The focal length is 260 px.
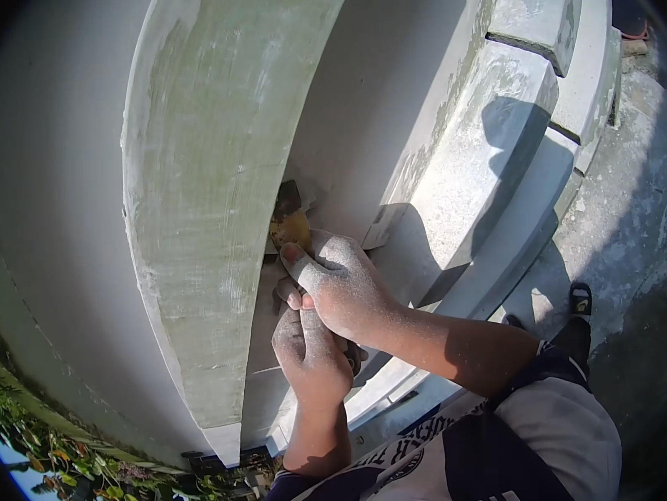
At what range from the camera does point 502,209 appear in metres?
0.25

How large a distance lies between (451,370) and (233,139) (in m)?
0.26

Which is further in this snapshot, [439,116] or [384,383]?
[384,383]

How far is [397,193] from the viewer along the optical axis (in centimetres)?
28.4

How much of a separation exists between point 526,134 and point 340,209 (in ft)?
0.70

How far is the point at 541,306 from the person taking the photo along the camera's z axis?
88.5cm

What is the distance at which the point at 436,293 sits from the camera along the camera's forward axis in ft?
1.00

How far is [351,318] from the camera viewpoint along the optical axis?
184 mm

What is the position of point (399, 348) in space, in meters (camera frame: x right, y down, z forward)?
(0.056, 0.083, 0.202)

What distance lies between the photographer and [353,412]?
0.85 metres

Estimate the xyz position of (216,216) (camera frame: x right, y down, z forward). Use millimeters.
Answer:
(-56, -16, 114)

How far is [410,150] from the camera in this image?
0.25 metres

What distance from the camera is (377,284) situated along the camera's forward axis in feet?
0.65

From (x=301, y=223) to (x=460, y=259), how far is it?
0.621 ft

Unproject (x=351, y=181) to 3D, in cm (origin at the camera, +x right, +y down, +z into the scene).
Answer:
(1.7, -6.7, 24.3)

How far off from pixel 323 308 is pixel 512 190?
0.818ft

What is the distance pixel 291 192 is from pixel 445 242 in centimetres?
17.3

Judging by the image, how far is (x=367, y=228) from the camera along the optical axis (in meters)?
0.30

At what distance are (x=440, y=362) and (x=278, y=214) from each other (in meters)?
0.20
